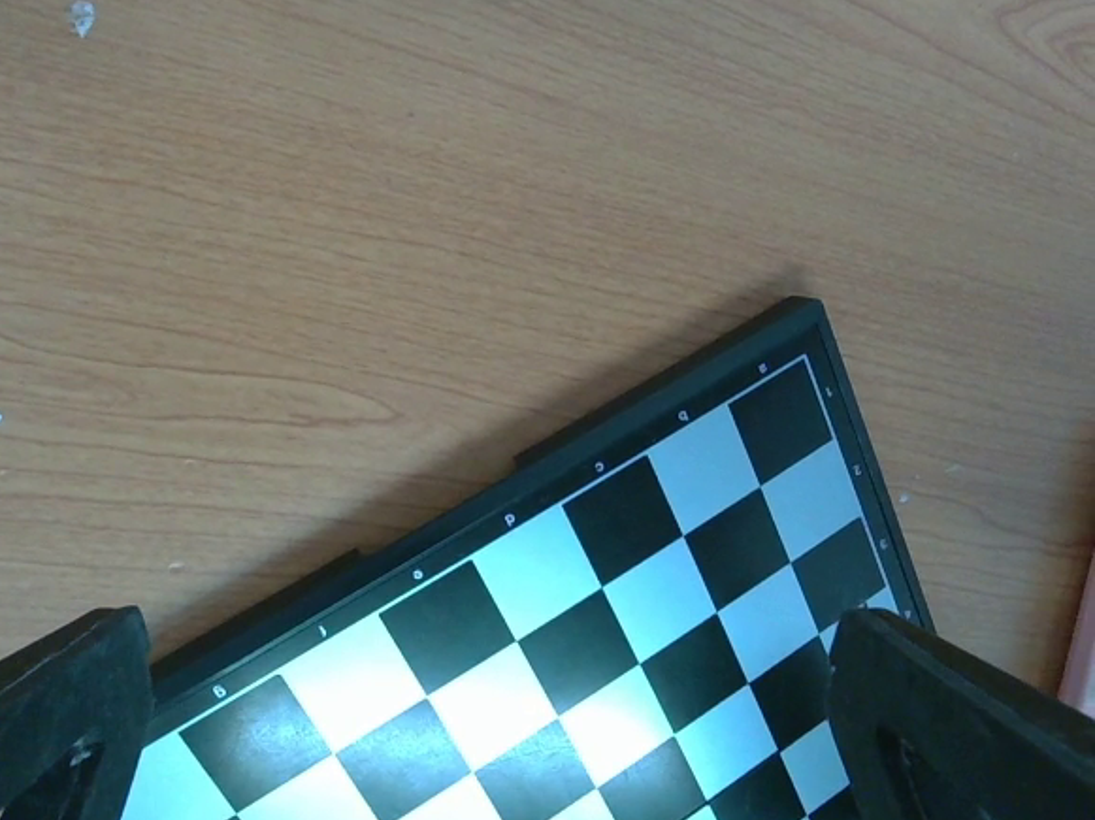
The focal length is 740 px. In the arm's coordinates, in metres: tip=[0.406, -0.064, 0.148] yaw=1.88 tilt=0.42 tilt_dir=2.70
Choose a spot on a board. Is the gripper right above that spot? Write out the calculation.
Board: at (590, 653)
Where the gripper would land: (362, 448)
Gap right in the picture ≈ 0.068 m
Gap up in the picture ≈ -0.067 m
Picture right, in the arm's axes = (cos(yaw), sin(yaw)) = (cos(1.88), sin(1.88)) = (-0.304, 0.953)
Picture up, in the arm's axes = (-sin(yaw), cos(yaw)) = (-0.953, -0.304)
Move = gap right · picture right + gap up · picture up = 0.068 · (-0.304, 0.953) + (-0.067) · (-0.953, -0.304) = (0.043, 0.085) m
New position = tip + move = (0.406, -0.064) + (0.043, 0.085) = (0.449, 0.021) m
Distance to move = √(0.043² + 0.085²) = 0.095 m
Lined up (within 0.02 m)? 0.095 ≥ 0.02, so no
